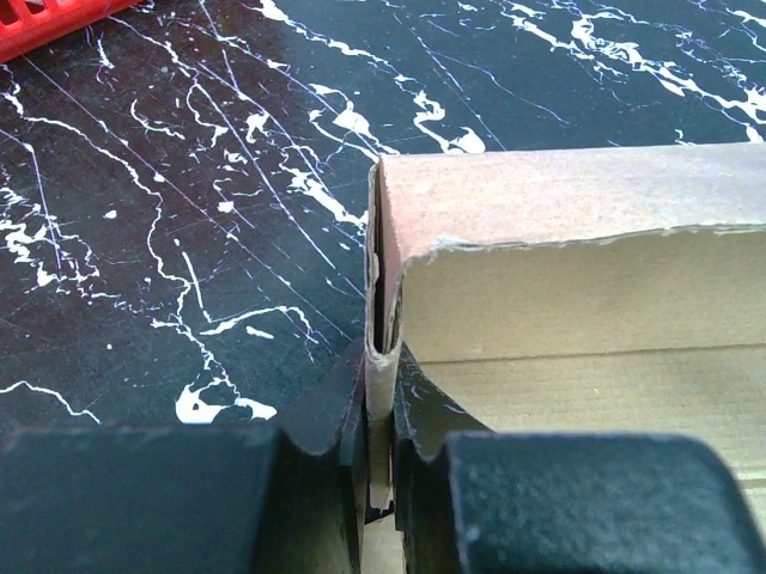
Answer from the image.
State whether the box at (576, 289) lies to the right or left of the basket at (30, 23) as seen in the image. Right.
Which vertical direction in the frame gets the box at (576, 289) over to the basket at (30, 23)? Up.
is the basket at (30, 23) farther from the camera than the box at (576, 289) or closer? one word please Farther.
